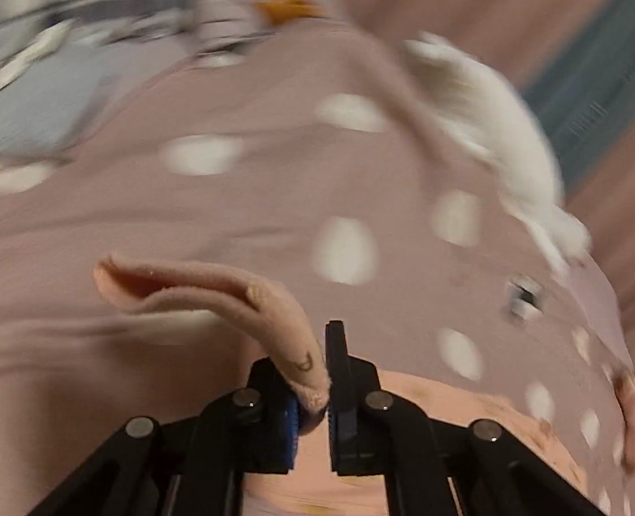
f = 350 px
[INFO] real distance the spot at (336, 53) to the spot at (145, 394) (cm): 38.9
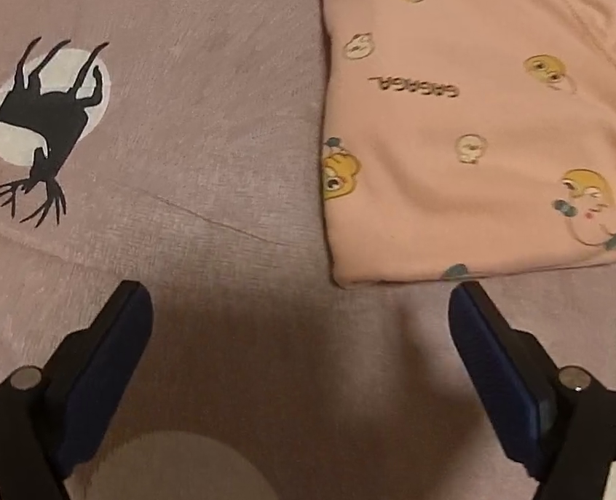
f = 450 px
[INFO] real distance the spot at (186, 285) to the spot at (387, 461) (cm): 9.3
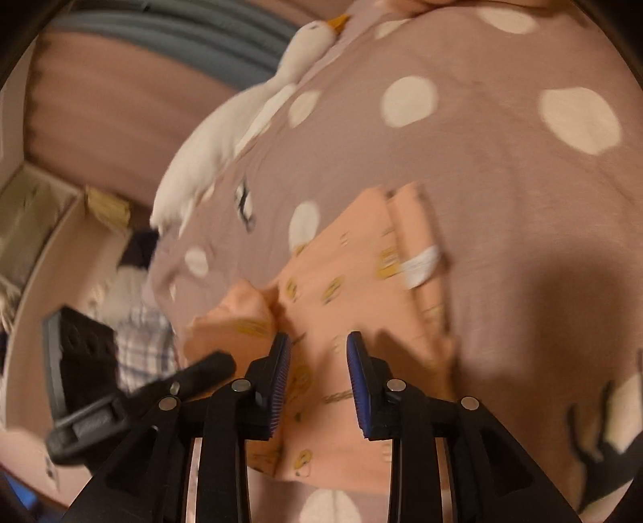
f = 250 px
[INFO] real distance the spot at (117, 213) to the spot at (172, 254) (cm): 114.4
